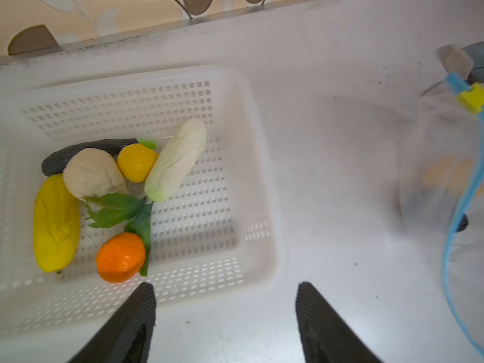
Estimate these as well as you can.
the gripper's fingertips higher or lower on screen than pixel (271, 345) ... higher
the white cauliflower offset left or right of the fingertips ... left by 168 mm
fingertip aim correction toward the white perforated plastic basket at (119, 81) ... left by 134 mm, up by 63 mm
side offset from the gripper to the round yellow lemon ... left by 125 mm
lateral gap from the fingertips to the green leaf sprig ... left by 142 mm
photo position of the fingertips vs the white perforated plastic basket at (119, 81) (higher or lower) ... lower
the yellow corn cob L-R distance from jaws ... left by 222 mm
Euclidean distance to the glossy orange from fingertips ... 226 mm
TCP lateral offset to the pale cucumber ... left by 68 mm
